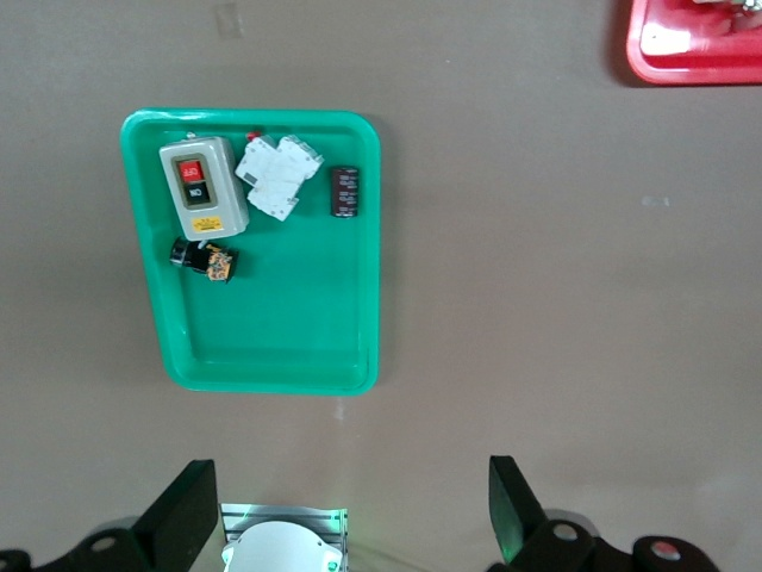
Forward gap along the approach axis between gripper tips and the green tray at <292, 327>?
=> 40.6 cm
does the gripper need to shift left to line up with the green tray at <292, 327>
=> Yes
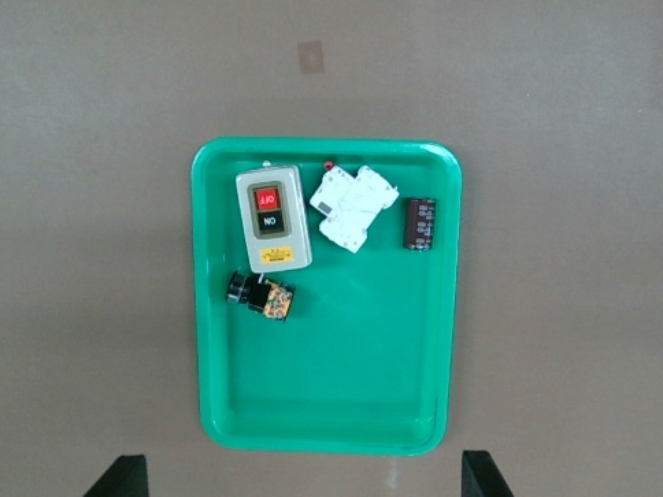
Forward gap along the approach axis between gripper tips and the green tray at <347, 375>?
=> 41.4 cm
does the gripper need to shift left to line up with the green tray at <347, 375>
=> No
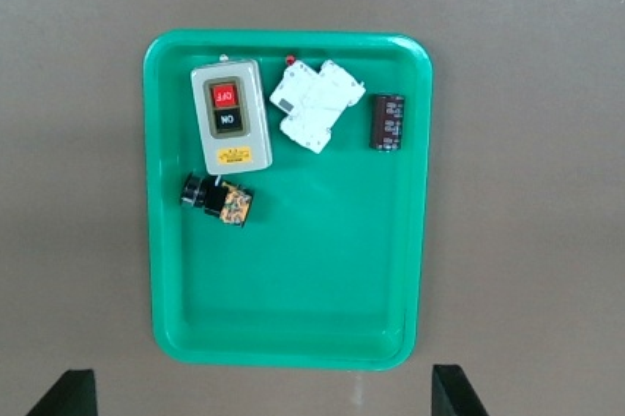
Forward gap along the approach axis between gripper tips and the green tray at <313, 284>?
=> 41.3 cm
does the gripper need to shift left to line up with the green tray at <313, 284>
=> No
